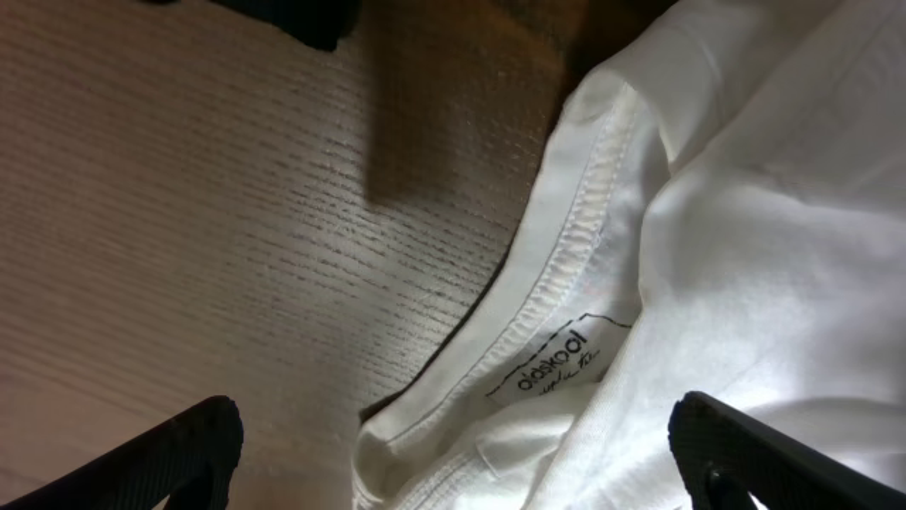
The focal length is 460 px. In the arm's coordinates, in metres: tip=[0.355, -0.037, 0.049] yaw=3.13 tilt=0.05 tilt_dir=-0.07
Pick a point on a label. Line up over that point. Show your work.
Label: pixel (568, 361)
Spot straight below the gripper: (462, 279)
Offset right in the image ≈ 0.036 m
Offset up in the image ≈ -0.028 m
Image right, in the arm's axes = (cos(yaw), sin(yaw)) = (cos(3.13), sin(3.13)) = (-1.000, 0.012)
Image up, in the arm's axes = (-sin(yaw), cos(yaw)) = (-0.012, -1.000)
Move = offset right * image right + offset up * image up = 0.036 * (-1.000, 0.012) + (-0.028) * (-0.012, -1.000) = (-0.036, 0.028) m
Goal = tip + move = (0.355, -0.037) + (-0.036, 0.028) = (0.319, -0.009) m
Distance to move = sqrt((-0.036)^2 + 0.028^2) = 0.046 m
Already lined up (within 0.02 m)? 0.046 >= 0.02, so no
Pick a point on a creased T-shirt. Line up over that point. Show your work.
Creased T-shirt: pixel (702, 276)
Spot straight below the gripper: (462, 279)
Offset right in the image ≈ 0.060 m
Offset up in the image ≈ 0.019 m
Image right, in the arm's axes = (cos(yaw), sin(yaw)) = (cos(3.13), sin(3.13)) = (-1.000, 0.012)
Image up, in the arm's axes = (-sin(yaw), cos(yaw)) = (-0.012, -1.000)
Move = offset right * image right + offset up * image up = 0.060 * (-1.000, 0.012) + 0.019 * (-0.012, -1.000) = (-0.060, -0.018) m
Goal = tip + move = (0.355, -0.037) + (-0.060, -0.018) = (0.295, -0.055) m
Distance to move = sqrt((-0.060)^2 + (-0.018)^2) = 0.063 m
Already lined up (within 0.02 m)? 0.063 >= 0.02, so no
